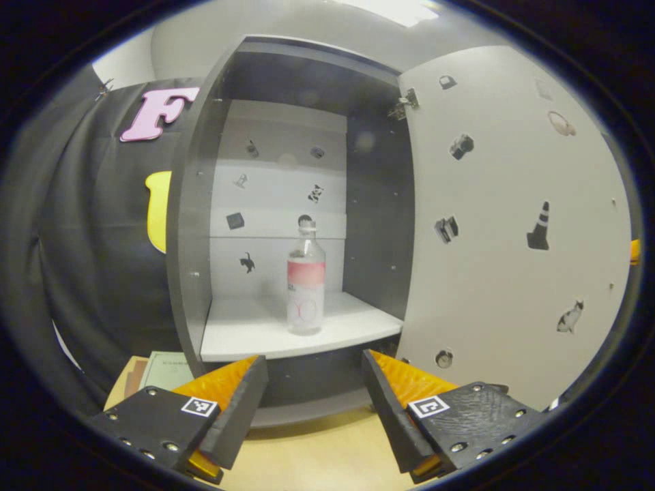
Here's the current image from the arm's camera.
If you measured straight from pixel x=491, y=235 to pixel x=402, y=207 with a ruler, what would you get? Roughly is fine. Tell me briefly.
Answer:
Best guess: 19 cm.
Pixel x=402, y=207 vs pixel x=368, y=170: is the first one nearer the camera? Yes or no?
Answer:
Yes
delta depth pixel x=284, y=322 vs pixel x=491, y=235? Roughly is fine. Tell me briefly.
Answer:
by 15 cm
